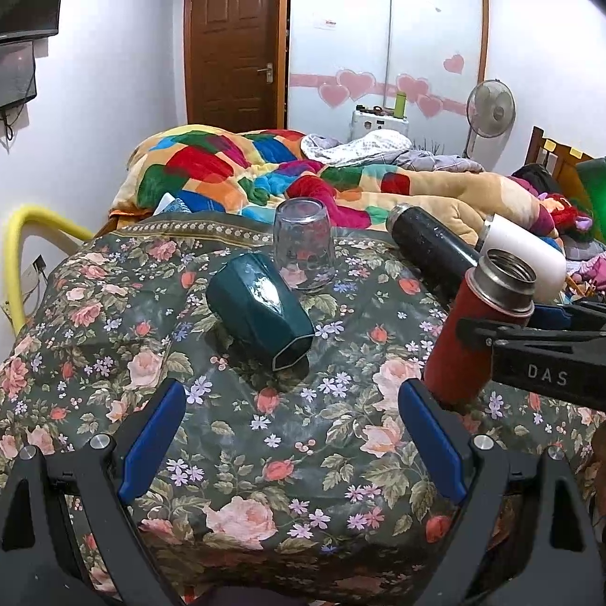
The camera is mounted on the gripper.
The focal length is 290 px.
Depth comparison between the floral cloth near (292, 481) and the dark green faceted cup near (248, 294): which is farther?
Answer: The dark green faceted cup.
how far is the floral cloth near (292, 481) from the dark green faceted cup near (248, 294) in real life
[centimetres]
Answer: 14.5 cm.
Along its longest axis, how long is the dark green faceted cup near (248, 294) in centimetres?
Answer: 10.0 cm.
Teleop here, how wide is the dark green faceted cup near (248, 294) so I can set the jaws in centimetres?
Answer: 6.1 cm.
